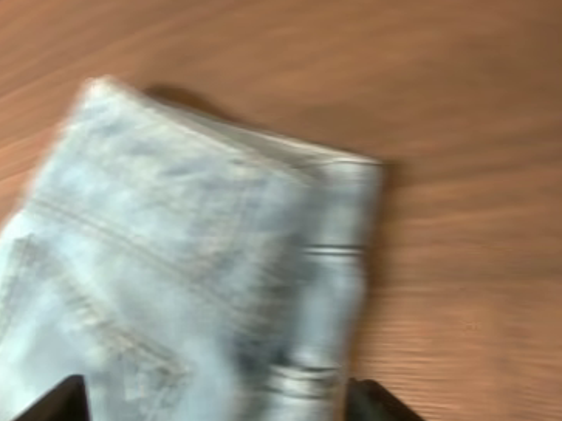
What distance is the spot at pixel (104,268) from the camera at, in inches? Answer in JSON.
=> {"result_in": 9.6}
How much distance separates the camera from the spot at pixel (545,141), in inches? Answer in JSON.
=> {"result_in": 7.7}
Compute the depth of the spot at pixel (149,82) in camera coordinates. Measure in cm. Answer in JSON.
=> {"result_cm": 29.6}
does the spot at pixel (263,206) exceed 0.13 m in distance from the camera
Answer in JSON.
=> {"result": true}
